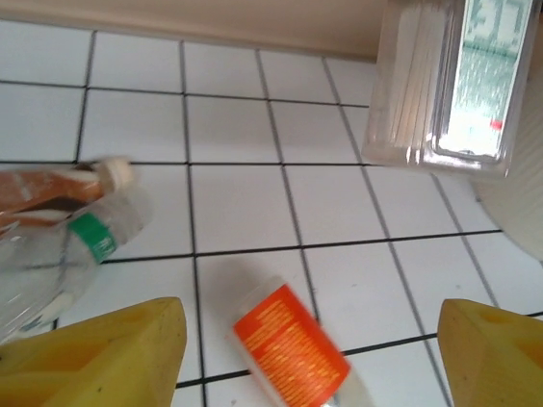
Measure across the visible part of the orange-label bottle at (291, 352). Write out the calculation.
Actual size ≈ 4.7 cm
Edges: (264, 374), (321, 330)
Size in pixels = √((321 − 264)² + (374 − 330)²) = 72 px
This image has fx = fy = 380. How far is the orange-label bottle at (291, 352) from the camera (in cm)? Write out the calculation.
Depth = focal length × actual size / size in pixels = 380 × 4.7 / 72 = 24.8 cm
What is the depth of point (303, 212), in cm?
39.2
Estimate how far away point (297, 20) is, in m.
0.55
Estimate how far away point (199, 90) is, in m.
0.45
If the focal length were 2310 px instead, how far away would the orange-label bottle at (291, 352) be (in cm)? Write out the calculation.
Depth = focal length × actual size / size in pixels = 2310 × 4.7 / 72 = 150.8 cm
